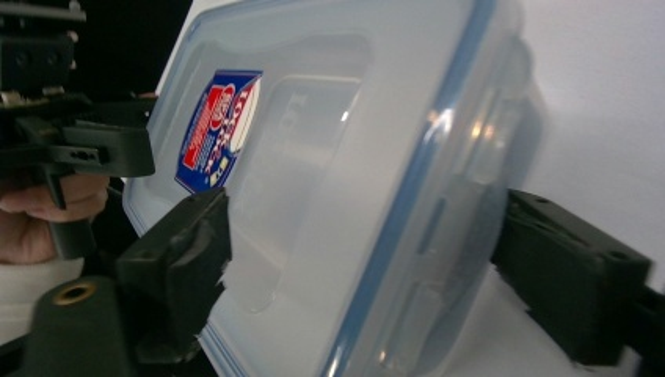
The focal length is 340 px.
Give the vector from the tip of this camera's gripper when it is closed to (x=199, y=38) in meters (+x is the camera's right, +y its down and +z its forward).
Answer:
(-0.081, -0.089, 0.074)

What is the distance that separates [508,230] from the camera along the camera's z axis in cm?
8.2

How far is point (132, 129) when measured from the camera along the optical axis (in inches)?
6.18

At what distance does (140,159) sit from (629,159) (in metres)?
0.19

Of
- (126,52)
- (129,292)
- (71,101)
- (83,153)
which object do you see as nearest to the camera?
(129,292)

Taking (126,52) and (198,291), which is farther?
(126,52)

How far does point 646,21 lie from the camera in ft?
0.35

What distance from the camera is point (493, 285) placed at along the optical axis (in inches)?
4.64

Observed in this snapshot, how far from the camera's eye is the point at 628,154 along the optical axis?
10.2 cm

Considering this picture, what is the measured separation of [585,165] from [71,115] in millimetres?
267

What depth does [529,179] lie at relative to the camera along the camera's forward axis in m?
0.12

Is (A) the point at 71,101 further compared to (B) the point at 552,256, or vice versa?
(A) the point at 71,101

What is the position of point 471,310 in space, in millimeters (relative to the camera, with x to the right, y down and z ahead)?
(49, 43, 120)

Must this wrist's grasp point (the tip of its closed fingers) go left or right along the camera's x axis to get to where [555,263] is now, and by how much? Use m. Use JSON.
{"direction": "right", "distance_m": 0.036}

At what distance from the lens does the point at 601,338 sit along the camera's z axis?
0.205ft

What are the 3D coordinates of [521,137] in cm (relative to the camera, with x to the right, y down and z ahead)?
(6.9, -1.8, 12.4)

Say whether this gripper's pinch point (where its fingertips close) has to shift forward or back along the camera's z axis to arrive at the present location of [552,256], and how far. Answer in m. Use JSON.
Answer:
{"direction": "back", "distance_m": 0.043}

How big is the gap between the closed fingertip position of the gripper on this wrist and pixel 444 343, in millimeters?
57

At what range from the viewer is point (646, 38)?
10.7cm

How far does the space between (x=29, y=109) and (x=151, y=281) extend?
0.666 ft

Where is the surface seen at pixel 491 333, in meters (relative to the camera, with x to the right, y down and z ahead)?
(0.054, 0.049, 0.114)

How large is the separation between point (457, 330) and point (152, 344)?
3.86 inches

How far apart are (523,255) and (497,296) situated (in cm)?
4.5

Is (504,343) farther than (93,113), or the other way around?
(93,113)

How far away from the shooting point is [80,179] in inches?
8.27

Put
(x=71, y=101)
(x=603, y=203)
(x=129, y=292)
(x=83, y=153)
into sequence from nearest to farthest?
1. (x=129, y=292)
2. (x=603, y=203)
3. (x=83, y=153)
4. (x=71, y=101)
